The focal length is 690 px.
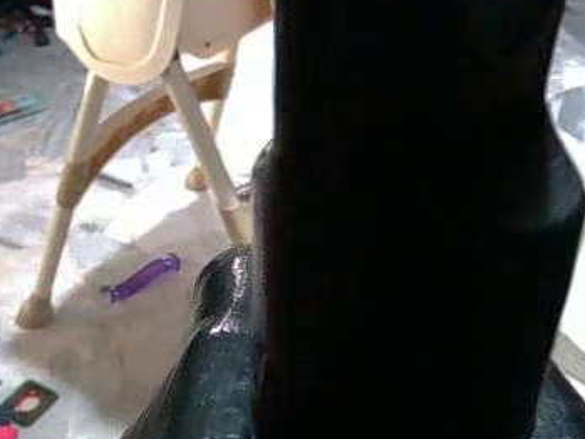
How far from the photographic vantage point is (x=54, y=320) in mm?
1255

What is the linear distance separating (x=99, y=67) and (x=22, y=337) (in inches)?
22.59

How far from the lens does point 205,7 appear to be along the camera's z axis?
0.838 metres

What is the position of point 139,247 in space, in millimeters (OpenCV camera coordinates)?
(-312, 59, 1412)

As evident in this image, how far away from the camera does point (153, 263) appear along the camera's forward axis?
135.0 cm

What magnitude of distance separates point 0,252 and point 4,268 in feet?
0.209

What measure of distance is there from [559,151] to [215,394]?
0.125ft

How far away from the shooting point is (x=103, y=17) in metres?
0.870

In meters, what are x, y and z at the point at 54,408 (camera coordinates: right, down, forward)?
(-0.383, 0.305, 1.088)

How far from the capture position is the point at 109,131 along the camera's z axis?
1.090 metres

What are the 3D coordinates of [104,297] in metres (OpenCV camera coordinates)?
(-0.355, 0.149, 1.296)

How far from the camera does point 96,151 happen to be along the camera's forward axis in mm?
1064

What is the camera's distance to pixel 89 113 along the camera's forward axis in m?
0.982

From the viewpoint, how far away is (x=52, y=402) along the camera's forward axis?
1.094 metres

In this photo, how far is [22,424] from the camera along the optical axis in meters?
1.063

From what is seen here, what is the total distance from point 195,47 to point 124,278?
0.592 metres
